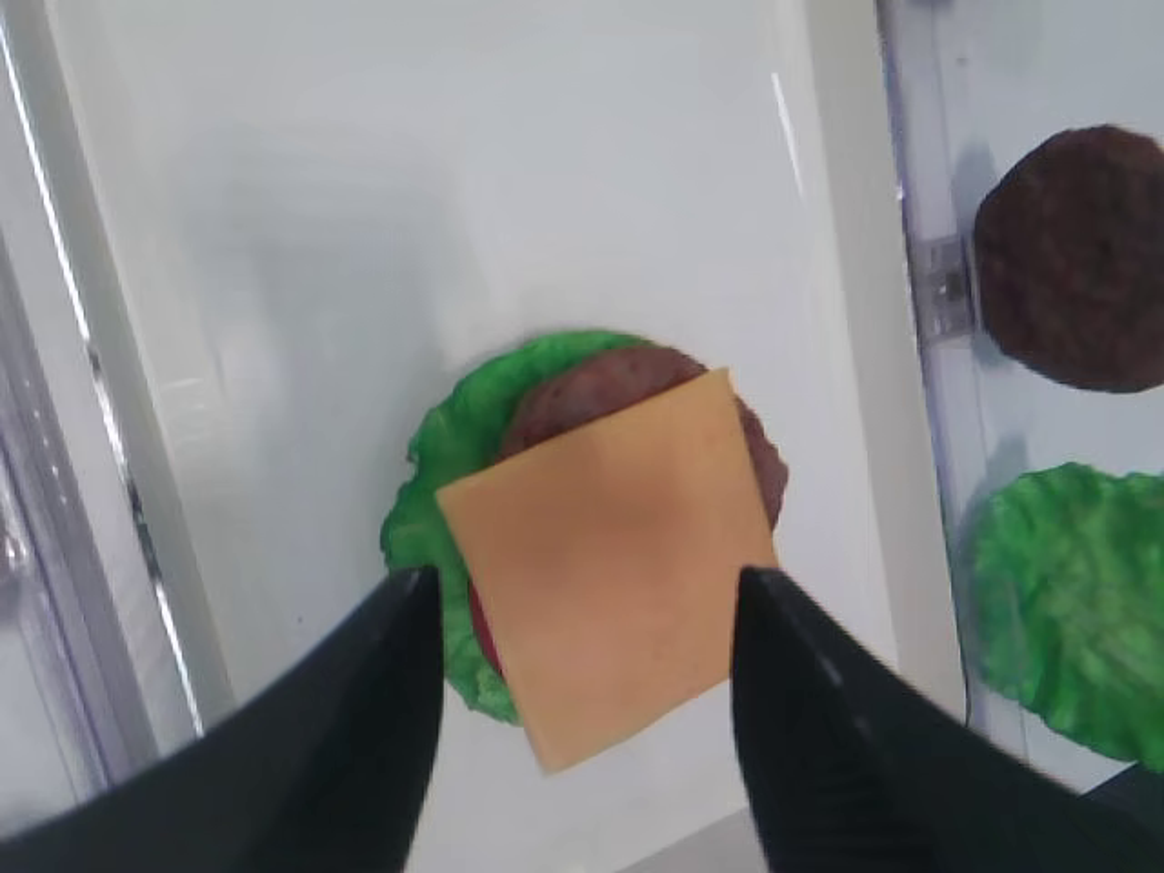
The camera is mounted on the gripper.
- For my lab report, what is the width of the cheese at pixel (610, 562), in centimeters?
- Around 7.9cm
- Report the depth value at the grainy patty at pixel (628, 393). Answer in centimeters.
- Around 24.5cm
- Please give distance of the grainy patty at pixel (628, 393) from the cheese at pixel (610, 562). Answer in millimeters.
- Around 47mm
